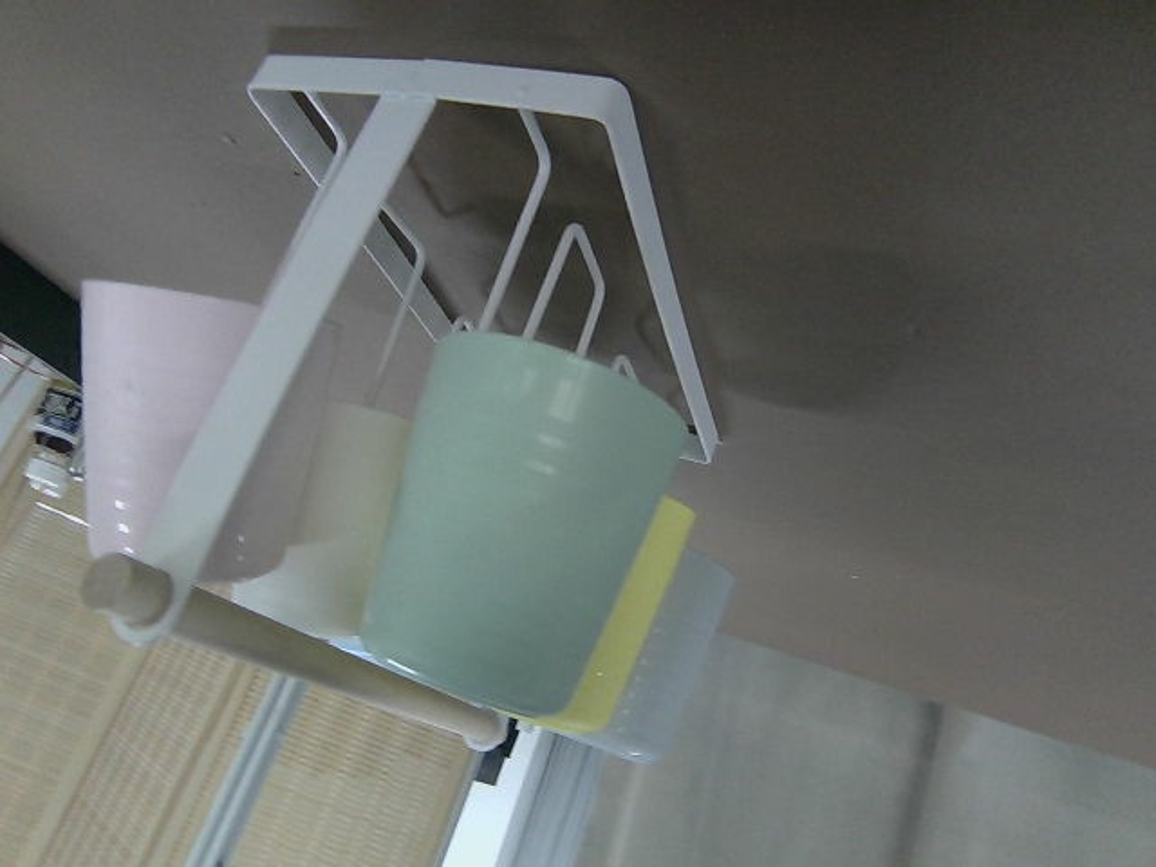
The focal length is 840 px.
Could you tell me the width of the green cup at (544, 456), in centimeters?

6.2 centimeters.

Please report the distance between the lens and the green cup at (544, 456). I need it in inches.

7.8 inches.

